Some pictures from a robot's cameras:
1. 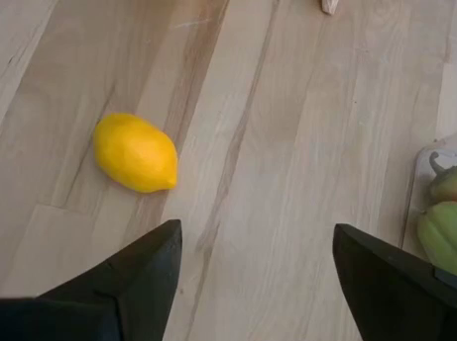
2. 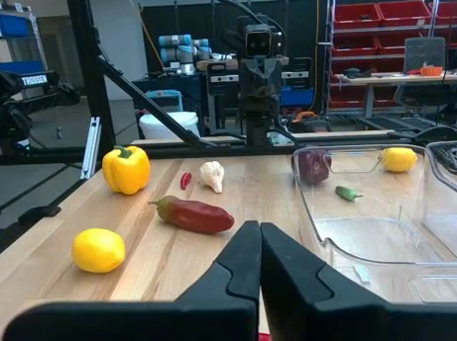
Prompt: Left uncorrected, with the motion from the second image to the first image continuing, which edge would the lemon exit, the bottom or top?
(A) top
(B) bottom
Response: (A) top

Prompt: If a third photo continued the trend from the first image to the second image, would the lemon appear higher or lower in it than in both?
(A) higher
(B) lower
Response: (B) lower

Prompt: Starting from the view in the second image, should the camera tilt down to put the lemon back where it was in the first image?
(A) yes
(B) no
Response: (A) yes

